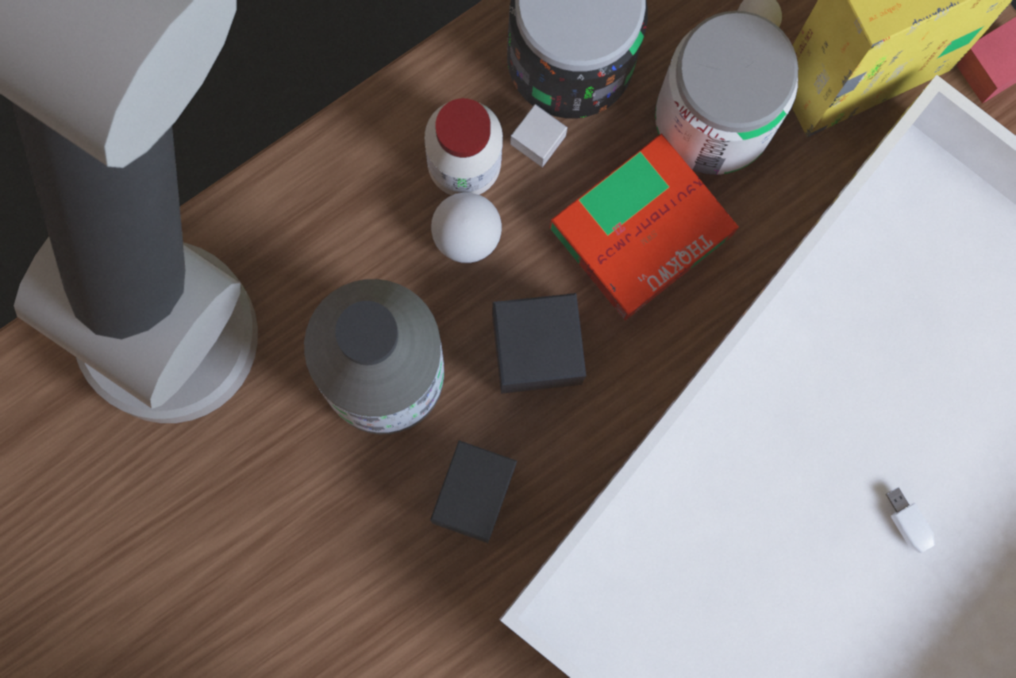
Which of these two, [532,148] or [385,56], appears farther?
[385,56]

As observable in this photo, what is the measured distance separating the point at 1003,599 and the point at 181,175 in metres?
0.952

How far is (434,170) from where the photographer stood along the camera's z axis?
1106 millimetres

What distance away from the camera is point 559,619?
1.110m

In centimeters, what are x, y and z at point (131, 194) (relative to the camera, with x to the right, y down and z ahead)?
(-15.0, -5.7, 78.4)

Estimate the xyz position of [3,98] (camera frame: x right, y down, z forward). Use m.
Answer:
(-0.464, -0.221, 1.816)

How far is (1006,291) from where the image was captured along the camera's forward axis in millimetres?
1139

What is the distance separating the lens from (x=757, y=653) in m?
1.109

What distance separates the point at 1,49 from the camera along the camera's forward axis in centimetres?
65.7

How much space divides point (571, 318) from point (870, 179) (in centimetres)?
20.2

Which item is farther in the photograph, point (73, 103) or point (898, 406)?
point (898, 406)

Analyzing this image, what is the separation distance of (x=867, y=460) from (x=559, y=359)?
0.190 m

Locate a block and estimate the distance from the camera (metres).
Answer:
(473, 491), 1.073 metres

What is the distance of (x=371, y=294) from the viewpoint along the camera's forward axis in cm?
99.2

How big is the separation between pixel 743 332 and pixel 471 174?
172 millimetres

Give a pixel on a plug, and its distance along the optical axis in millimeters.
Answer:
(910, 521), 1107 millimeters

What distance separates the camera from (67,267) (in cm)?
88.3

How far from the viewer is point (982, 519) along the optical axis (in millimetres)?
1121

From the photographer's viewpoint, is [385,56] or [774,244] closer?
[774,244]
